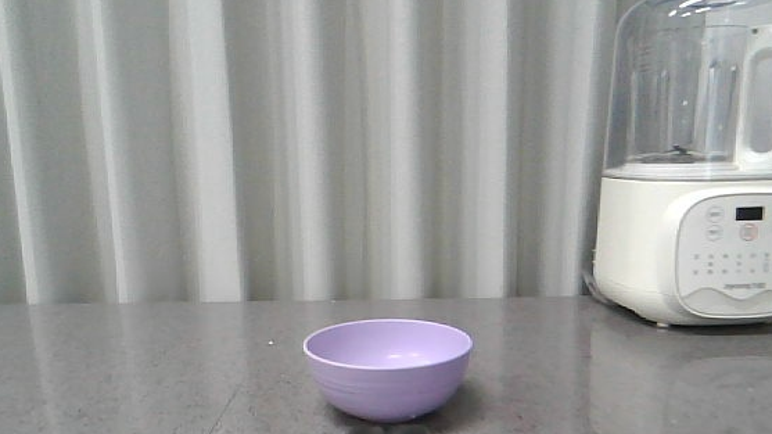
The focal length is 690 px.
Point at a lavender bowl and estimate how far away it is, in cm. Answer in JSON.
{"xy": [386, 351], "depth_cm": 59.9}
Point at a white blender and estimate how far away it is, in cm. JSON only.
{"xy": [703, 219], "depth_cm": 71.1}
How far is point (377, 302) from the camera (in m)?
0.927
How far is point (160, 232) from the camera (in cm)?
95.3
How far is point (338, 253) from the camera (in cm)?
95.0
